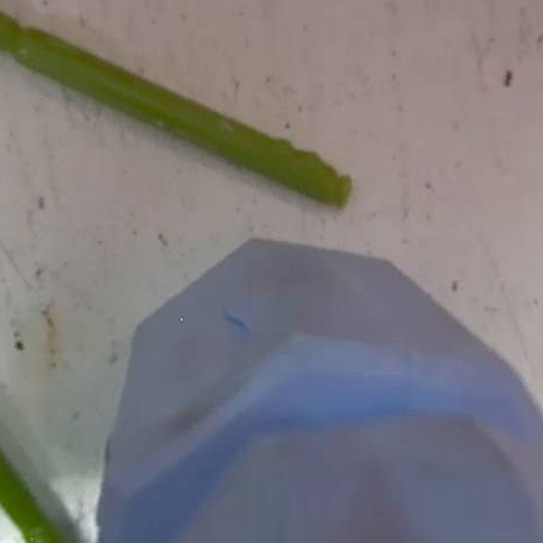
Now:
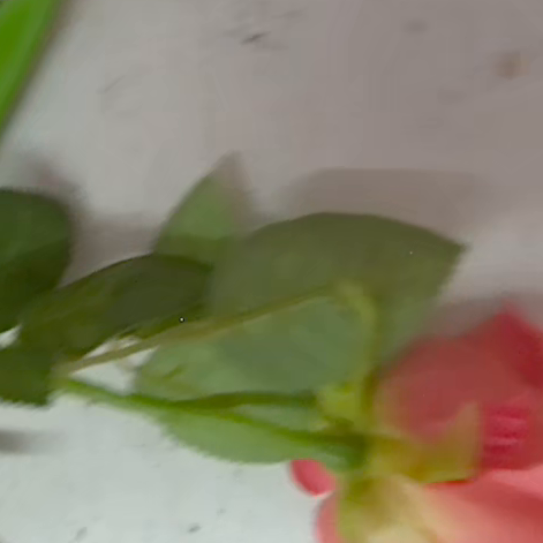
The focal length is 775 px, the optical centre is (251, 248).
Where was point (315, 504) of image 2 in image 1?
out of view
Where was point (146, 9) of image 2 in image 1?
out of view
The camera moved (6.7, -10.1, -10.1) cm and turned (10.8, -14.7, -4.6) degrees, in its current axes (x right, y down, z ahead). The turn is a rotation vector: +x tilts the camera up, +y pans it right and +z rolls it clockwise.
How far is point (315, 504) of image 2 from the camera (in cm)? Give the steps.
Match in image 1: out of view, so can't triangulate
Depth ~ 21.8 cm
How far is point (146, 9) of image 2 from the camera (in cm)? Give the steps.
Match in image 1: out of view, so can't triangulate
Depth ~ 22.5 cm
